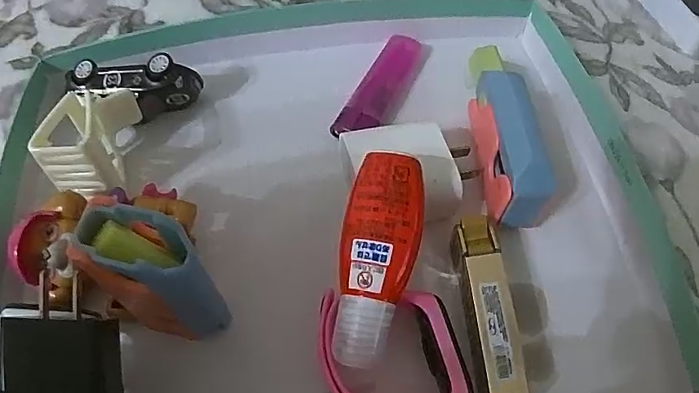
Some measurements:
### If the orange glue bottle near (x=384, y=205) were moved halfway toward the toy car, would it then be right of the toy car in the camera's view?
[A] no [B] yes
B

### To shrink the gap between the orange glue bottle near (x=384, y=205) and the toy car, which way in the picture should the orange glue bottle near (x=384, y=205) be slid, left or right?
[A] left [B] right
A

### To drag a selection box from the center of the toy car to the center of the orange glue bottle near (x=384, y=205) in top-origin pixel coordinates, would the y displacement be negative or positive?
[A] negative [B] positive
B

